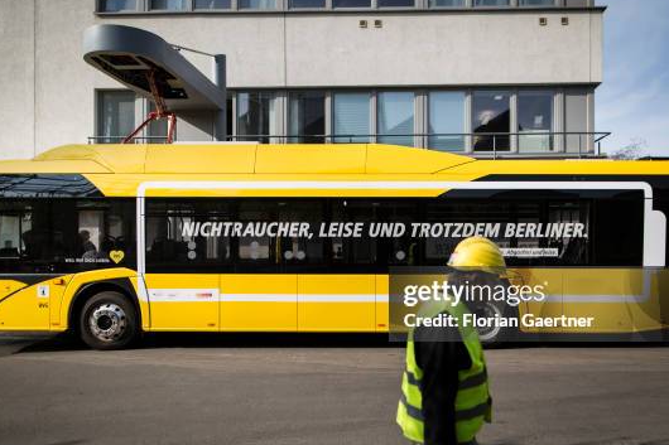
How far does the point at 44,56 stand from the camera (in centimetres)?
1831

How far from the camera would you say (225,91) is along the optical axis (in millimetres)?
16790

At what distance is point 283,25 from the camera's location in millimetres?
18464

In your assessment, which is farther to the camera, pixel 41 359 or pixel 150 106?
pixel 150 106

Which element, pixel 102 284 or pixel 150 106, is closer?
pixel 102 284

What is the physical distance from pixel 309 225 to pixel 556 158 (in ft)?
35.2

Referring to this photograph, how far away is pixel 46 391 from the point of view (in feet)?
24.5

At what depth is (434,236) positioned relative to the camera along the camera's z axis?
33.3ft

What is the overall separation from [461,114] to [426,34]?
2.47 meters

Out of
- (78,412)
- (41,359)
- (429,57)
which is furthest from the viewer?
(429,57)

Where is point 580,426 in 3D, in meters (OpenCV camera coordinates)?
(2.27, 1.89, 6.07)

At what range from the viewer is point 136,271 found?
33.2ft

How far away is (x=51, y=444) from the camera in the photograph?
553cm

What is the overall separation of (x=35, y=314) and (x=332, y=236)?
4795 millimetres

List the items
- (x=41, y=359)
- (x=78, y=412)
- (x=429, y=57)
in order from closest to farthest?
(x=78, y=412) → (x=41, y=359) → (x=429, y=57)

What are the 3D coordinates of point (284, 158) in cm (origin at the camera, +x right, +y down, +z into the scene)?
(-81, -104, 1047)

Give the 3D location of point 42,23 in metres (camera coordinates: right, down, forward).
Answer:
(-8.34, -5.69, 18.25)

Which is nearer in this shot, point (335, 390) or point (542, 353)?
point (335, 390)

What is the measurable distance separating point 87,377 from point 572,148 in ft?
49.1

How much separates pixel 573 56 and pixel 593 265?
10.3m

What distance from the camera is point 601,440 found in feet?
18.6

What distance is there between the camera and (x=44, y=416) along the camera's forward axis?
6.41 m

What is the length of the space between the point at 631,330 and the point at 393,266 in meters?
3.78
